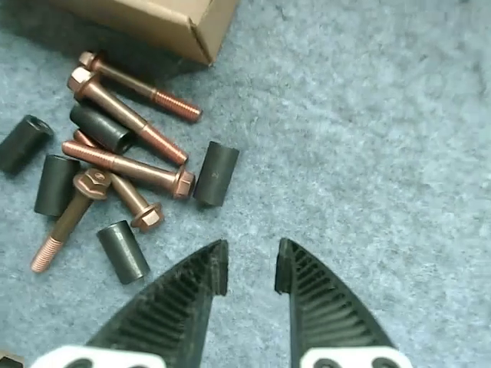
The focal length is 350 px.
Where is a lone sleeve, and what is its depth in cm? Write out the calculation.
Position in the image: (216, 174)
Edge pixels: (200, 171), (230, 181)
Apparent size = sqrt((230 - 200)^2 + (181 - 171)^2) = 32 px
True size ≈ 1.7 cm
Distance from the camera = focal length * true size / apparent size = 350 * 1.7 / 32 = 18.6 cm
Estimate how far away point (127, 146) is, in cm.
20.4
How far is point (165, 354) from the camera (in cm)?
7.6
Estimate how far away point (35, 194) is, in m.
0.212
